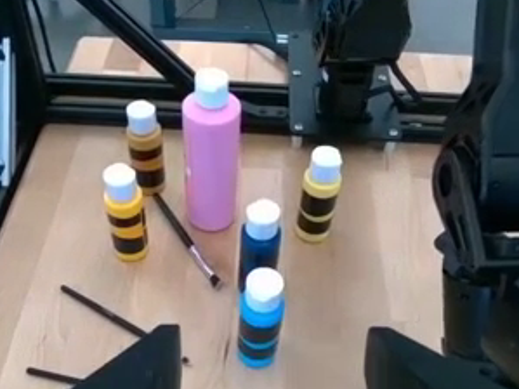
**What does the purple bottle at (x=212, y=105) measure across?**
47mm

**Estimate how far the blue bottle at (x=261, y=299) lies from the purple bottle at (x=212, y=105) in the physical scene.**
168mm

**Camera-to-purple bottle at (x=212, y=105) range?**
460mm

